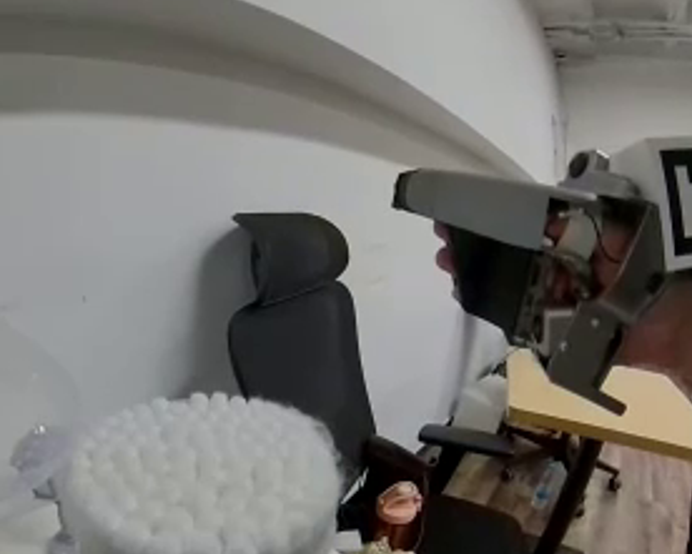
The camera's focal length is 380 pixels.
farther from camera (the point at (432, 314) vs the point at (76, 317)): point at (432, 314)
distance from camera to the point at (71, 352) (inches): 18.6
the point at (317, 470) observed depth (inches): 3.1
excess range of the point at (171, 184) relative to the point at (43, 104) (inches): 7.6
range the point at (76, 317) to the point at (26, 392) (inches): 5.7
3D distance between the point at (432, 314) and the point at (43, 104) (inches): 61.1
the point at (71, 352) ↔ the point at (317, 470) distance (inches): 22.7
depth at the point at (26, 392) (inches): 15.9
